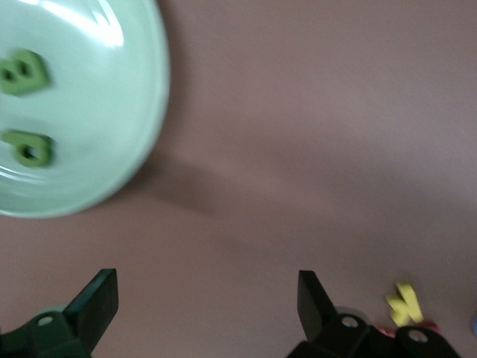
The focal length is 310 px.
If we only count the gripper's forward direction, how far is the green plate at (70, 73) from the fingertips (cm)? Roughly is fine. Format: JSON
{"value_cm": 5}
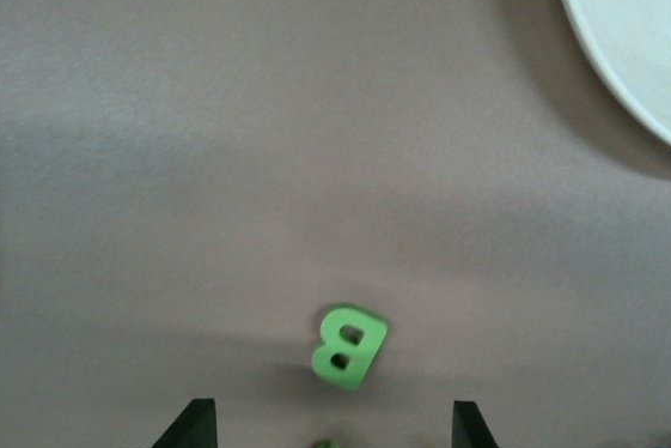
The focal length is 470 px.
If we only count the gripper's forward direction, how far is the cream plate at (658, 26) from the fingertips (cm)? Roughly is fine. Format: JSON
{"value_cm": 2}
